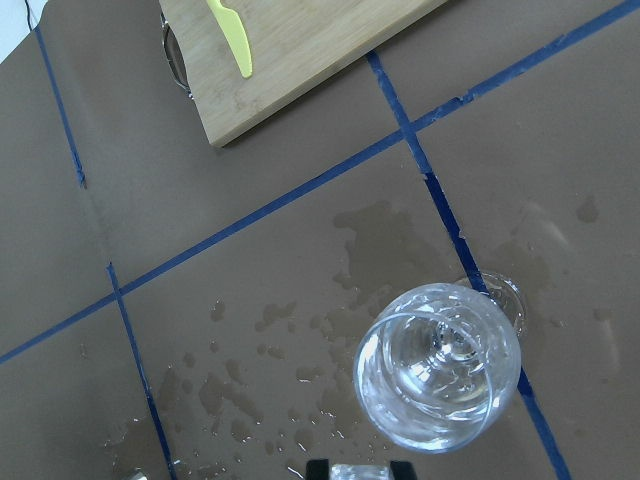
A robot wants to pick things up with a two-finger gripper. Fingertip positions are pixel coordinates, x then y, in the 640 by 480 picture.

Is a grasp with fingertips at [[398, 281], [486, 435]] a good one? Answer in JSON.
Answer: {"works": true}

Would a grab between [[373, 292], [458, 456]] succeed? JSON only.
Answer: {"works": true}

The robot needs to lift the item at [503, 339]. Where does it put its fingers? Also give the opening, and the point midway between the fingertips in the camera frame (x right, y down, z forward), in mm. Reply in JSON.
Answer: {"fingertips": [[381, 294], [518, 422]], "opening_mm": 90, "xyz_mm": [64, 59, 237]}

